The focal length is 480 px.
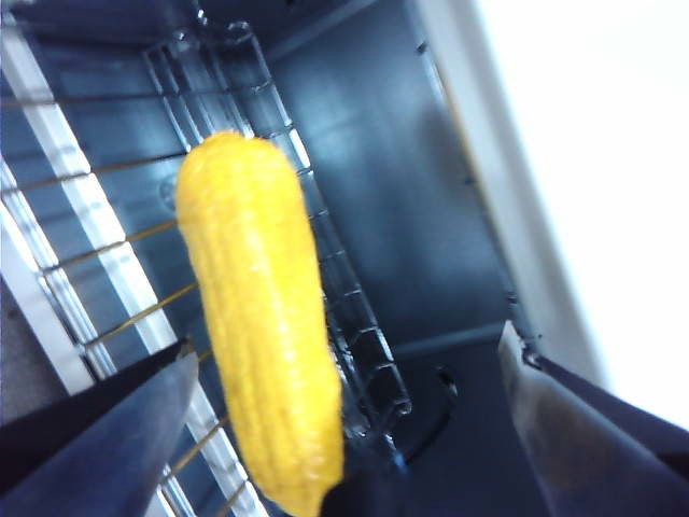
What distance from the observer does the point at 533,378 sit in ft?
0.29

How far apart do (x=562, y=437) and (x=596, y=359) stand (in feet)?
0.21

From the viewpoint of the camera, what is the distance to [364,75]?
333 millimetres

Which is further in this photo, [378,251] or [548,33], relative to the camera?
[378,251]

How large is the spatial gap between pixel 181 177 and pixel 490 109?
9.2cm

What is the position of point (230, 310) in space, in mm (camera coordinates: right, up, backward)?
(-34, -15, -135)

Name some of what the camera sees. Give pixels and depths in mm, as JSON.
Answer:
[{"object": "corn", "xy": [258, 322], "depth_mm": 132}]

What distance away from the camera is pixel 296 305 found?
0.449ft

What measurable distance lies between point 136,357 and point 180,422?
13.9cm

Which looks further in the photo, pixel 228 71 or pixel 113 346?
pixel 228 71

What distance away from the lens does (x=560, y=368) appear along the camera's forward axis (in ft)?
0.29

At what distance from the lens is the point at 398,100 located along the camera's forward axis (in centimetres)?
33.0

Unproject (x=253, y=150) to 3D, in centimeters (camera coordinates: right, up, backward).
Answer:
(-3.0, 3.2, -14.7)

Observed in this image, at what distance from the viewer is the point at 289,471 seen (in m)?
0.12

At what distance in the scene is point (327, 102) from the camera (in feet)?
1.12

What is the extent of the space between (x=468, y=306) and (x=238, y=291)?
0.25 m

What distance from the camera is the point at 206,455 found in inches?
2.84
